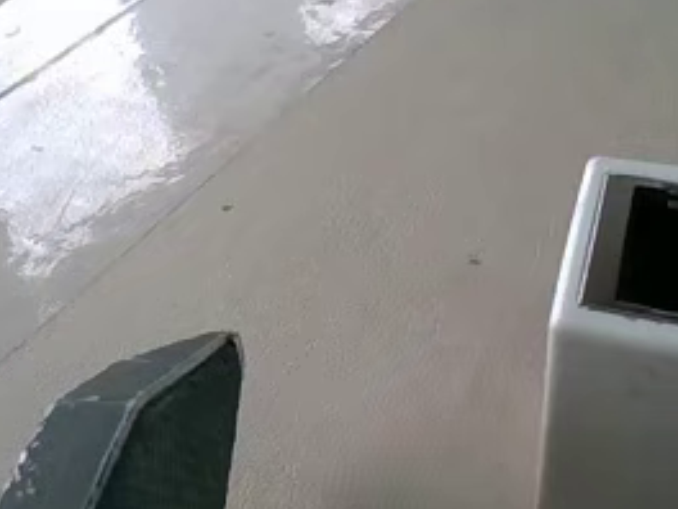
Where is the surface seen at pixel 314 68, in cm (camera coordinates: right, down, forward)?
(-0.3, -3.0, 16.5)

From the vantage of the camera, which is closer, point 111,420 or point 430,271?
point 111,420

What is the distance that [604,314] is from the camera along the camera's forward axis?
0.078 meters

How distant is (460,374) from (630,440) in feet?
0.120

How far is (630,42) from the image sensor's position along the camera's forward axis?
161 mm

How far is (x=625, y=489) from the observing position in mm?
90

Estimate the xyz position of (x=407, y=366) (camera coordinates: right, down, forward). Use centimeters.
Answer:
(0.8, 1.3, 12.1)

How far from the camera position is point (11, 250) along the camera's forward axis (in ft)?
0.466

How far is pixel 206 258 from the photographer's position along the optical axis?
13.8cm

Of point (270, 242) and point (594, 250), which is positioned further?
point (270, 242)

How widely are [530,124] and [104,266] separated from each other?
2.52 inches

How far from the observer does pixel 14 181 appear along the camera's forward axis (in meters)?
0.152

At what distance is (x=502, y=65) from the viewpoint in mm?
160

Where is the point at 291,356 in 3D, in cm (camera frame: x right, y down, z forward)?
(-0.5, 1.2, 12.4)

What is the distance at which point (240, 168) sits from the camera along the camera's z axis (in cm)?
15.0

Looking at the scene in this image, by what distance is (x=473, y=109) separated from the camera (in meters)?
0.154

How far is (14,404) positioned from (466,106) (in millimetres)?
77

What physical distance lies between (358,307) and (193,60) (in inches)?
2.39

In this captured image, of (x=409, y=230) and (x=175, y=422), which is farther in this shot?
(x=409, y=230)

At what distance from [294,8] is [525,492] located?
100 millimetres
